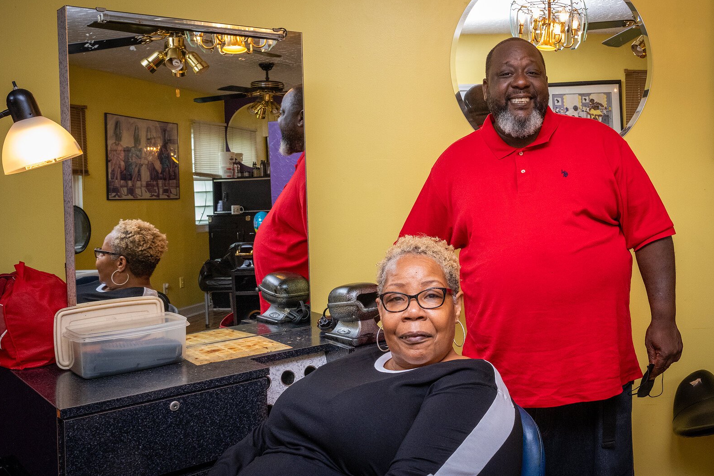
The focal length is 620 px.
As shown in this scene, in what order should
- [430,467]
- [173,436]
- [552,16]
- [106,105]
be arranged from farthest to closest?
[552,16] > [106,105] > [173,436] > [430,467]

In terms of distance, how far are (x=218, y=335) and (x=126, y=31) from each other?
3.86 ft

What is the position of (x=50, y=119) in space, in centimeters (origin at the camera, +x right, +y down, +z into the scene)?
(-108, -42, 221)

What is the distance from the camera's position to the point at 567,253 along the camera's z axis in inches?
73.8

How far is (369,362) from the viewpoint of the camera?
169 centimetres

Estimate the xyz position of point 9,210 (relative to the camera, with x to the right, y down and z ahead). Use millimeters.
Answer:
(-1254, -98, 2253)

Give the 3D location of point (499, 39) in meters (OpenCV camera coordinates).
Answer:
(0.60, -0.83, 2.62)

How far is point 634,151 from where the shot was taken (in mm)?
2651

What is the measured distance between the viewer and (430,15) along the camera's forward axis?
2.65m

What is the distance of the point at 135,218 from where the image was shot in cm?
228

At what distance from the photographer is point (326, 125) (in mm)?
2693

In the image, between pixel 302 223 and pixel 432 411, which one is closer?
pixel 432 411

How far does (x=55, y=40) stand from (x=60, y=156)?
0.57 metres

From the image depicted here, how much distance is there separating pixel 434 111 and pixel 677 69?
3.44ft

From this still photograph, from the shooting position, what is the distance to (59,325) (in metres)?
2.00

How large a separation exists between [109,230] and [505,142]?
1.43m

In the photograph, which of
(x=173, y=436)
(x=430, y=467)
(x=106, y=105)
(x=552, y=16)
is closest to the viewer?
(x=430, y=467)

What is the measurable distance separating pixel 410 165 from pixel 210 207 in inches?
34.0

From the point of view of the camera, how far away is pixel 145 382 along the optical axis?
1.85 m

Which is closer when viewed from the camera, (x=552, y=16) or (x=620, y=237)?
(x=620, y=237)

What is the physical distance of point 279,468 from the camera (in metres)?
1.51

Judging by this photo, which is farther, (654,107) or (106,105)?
(654,107)

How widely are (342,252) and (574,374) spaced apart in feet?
3.82
